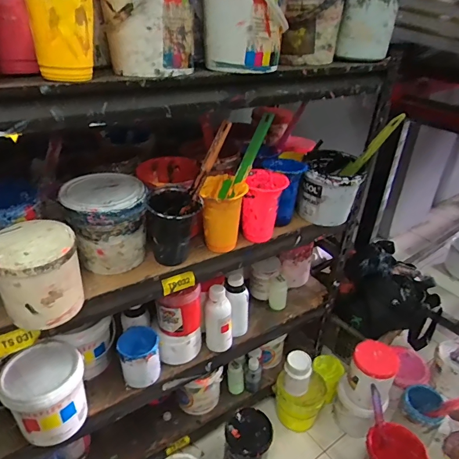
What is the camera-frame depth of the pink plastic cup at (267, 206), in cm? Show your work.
Edge pixels: (272, 171), (250, 242)
Real size across the view: about 14.0 cm
Size in the image = sqrt((272 - 250)^2 + (242 - 171)^2) = 74 px
Focal length: about 380 px
Depth = focal length * real size / size in the image = 380 * 14.0 / 74 = 71.9 cm
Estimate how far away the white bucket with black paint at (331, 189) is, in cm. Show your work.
Edge pixels: (339, 151), (321, 226)
Real size across the view: about 16.4 cm
Size in the image = sqrt((339 - 321)^2 + (226 - 151)^2) = 77 px
Depth = focal length * real size / size in the image = 380 * 16.4 / 77 = 80.9 cm
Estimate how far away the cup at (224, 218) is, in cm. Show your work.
Edge pixels: (227, 174), (210, 251)
Real size across the view: about 13.9 cm
Size in the image = sqrt((227 - 210)^2 + (251 - 174)^2) = 79 px
Depth = focal length * real size / size in the image = 380 * 13.9 / 79 = 66.9 cm
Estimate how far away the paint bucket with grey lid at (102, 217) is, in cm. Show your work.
Edge pixels: (102, 172), (102, 275)
Real size across the view: about 16.8 cm
Size in the image = 275 - 172 = 103 px
Depth = focal length * real size / size in the image = 380 * 16.8 / 103 = 62.0 cm
